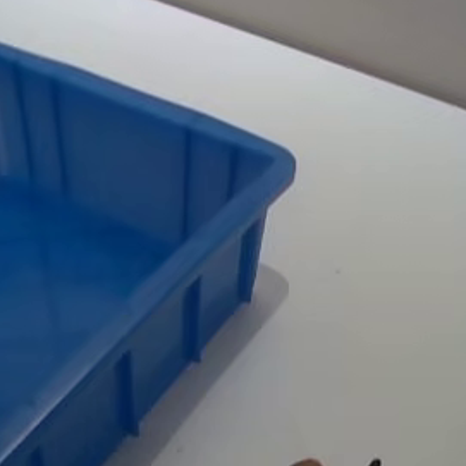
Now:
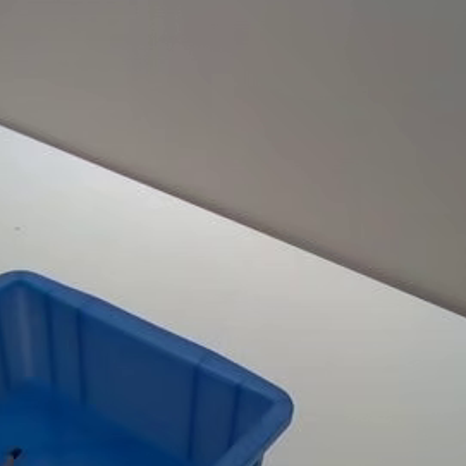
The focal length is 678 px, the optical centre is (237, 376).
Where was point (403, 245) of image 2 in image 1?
[401, 31]
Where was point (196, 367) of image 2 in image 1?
[188, 128]
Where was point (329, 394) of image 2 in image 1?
[327, 184]
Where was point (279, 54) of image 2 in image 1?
out of view
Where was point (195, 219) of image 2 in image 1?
[171, 17]
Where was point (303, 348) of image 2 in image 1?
[297, 141]
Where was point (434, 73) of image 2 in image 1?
out of view
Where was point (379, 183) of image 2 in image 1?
out of view
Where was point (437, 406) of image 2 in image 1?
[441, 194]
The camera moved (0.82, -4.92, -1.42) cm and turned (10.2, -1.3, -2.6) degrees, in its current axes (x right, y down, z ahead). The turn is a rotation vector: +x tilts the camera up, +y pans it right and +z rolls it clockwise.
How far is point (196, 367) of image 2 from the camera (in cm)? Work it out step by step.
In image 1: (188, 128)
Lens distortion: small
Without the rotation = (188, 128) rotated by (-10.2, 1.3, 2.6) degrees = (214, 256)
Disparity in y = 256 − 367 = -111 px
Pixels from centre = 256 − 376 = -120 px
Depth = (focal length × move down − pixels from centre × move ahead) / disparity = (678 × (-4.92) − (-120) × (-1.42)) / (-111) = (-3335.76 − 170.4) / (-111) = -3506.16 / (-111) = 31.6 cm
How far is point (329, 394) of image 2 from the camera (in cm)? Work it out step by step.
In image 1: (327, 184)
Lens distortion: small
Without the rotation = (327, 184) rotated by (-10.2, 1.3, 2.6) degrees = (345, 313)
Disparity in y = 313 − 394 = -81 px
Pixels from centre = 313 − 376 = -63 px
Depth = (focal length × move down − pixels from centre × move ahead) / disparity = (678 × (-4.92) − (-63) × (-1.42)) / (-81) = (-3335.76 − 89.46) / (-81) = -3425.22 / (-81) = 42.3 cm
